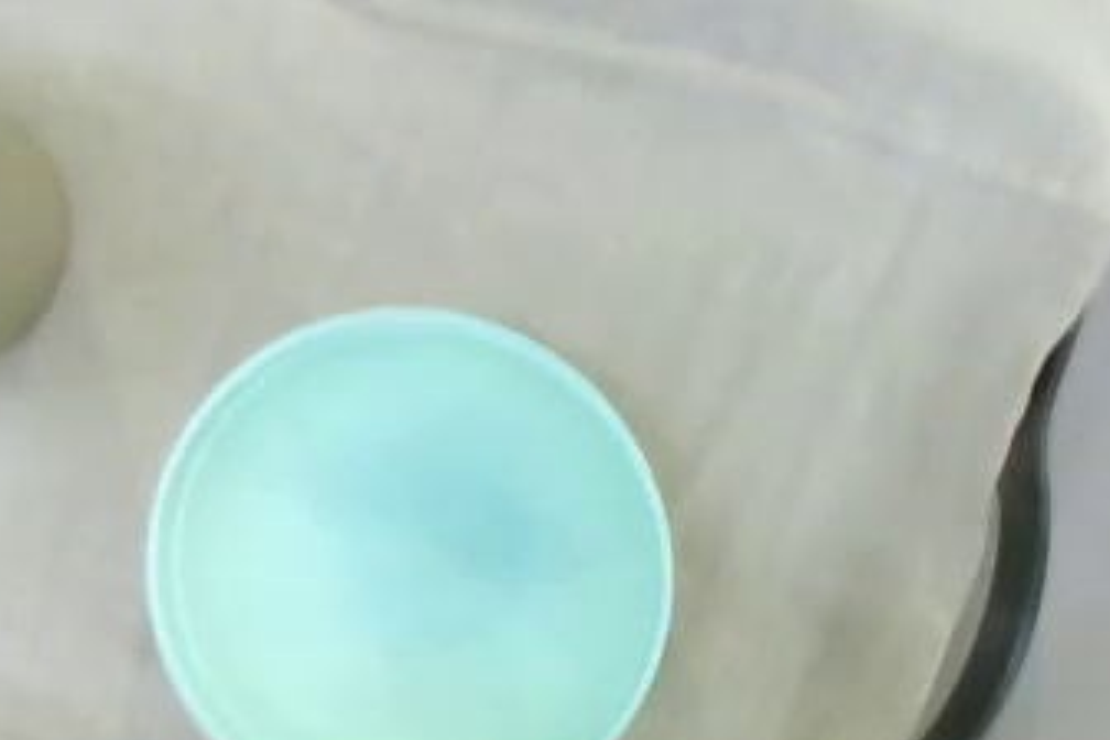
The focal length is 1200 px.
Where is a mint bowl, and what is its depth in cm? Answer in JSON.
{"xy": [404, 563], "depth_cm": 27.0}
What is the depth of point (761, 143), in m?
0.293
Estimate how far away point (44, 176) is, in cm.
27.0
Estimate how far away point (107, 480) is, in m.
0.296
